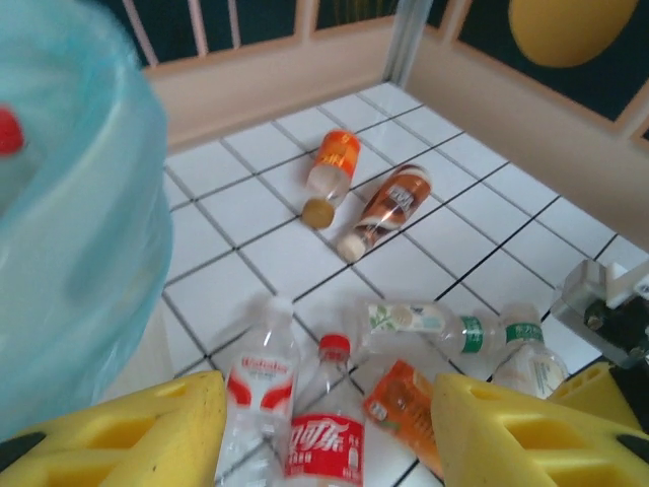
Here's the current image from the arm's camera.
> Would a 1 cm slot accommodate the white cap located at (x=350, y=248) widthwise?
No.
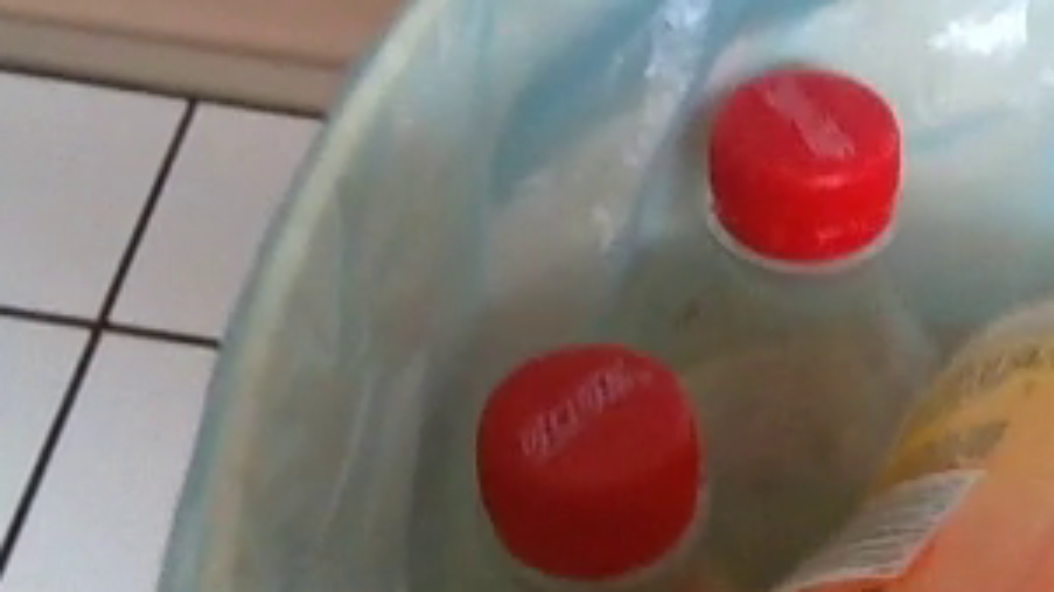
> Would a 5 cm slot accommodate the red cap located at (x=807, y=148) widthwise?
Yes.
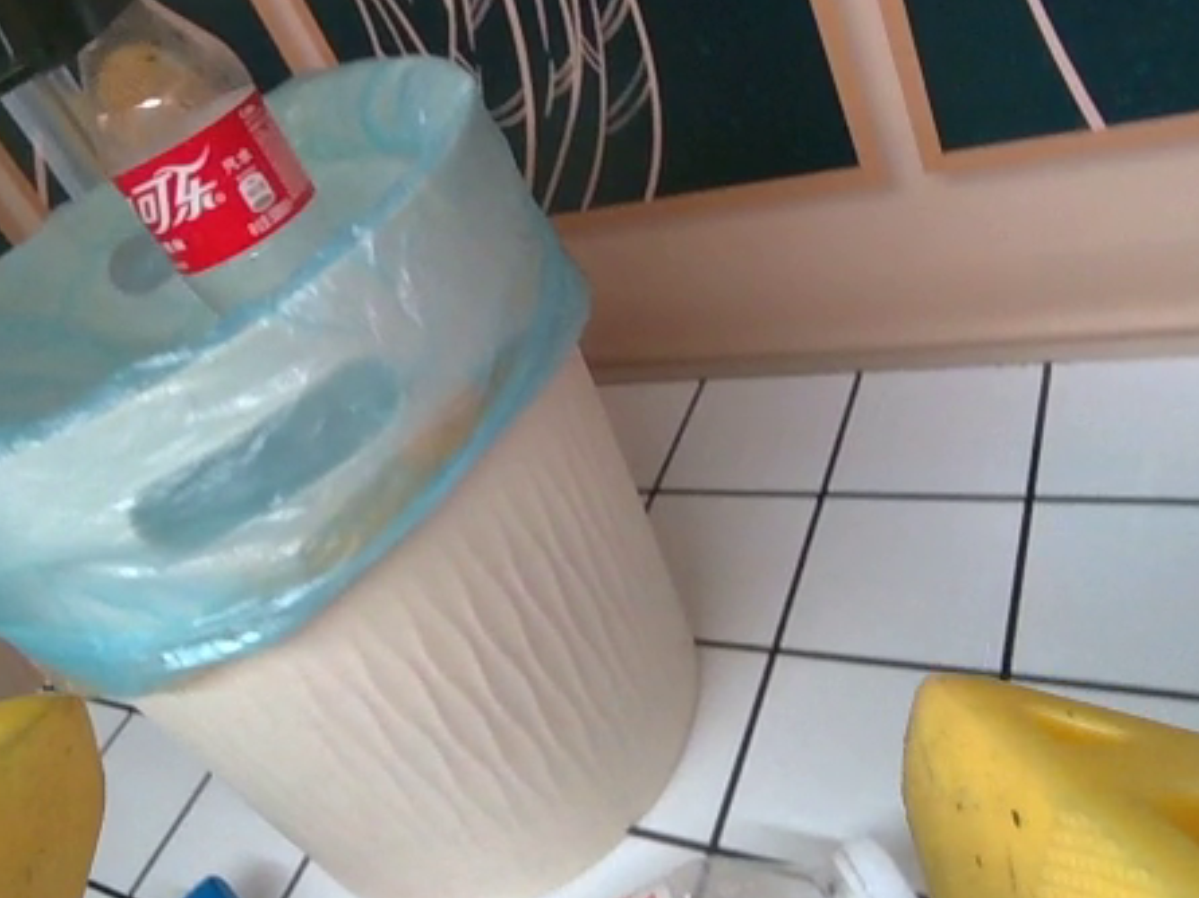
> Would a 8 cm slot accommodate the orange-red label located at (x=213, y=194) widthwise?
Yes.
